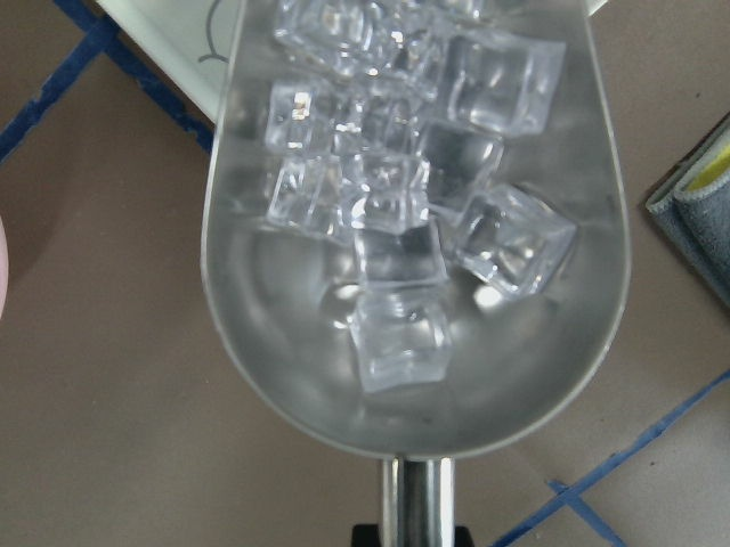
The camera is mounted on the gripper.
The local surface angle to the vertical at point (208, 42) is 89 deg.
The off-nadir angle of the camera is 19 deg.
